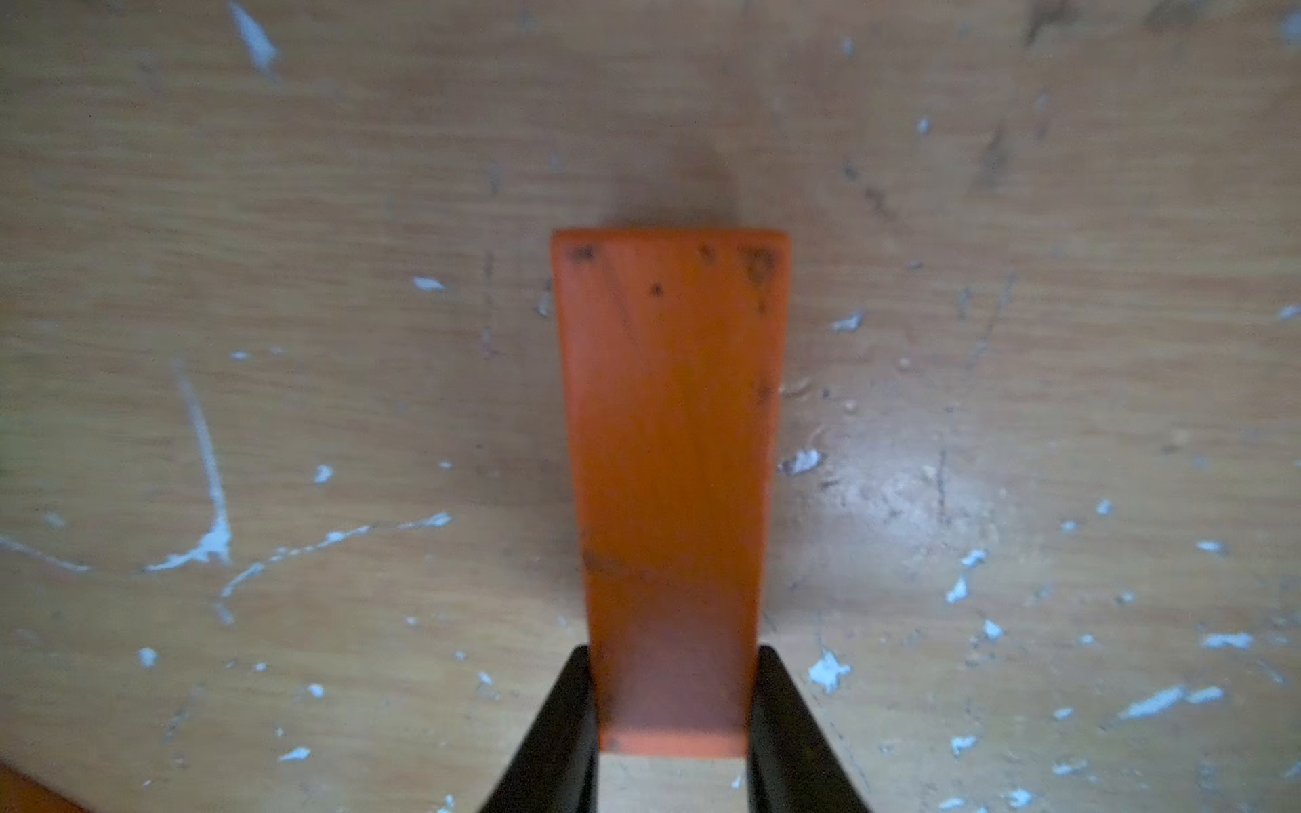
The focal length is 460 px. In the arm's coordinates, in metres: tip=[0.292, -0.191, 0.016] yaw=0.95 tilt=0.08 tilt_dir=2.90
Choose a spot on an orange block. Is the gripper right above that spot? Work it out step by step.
Orange block: at (648, 360)
Where the gripper would land: (666, 669)
Offset right in the picture ≈ -0.002 m
Offset up in the picture ≈ 0.065 m
Picture right, in the arm's axes = (cos(yaw), sin(yaw)) = (cos(0.95), sin(0.95)) = (0.582, 0.813)
Picture up, in the arm's axes = (-sin(yaw), cos(yaw)) = (-0.813, 0.582)
Move = offset right × picture right + offset up × picture up = -0.002 × (0.582, 0.813) + 0.065 × (-0.813, 0.582) = (-0.054, 0.036) m
Target = tip + move = (0.292, -0.191) + (-0.054, 0.036) = (0.238, -0.155) m
Distance to move = √((-0.054)² + 0.036²) = 0.065 m
Lined up (within 0.02 m)? 0.065 ≥ 0.02, so no
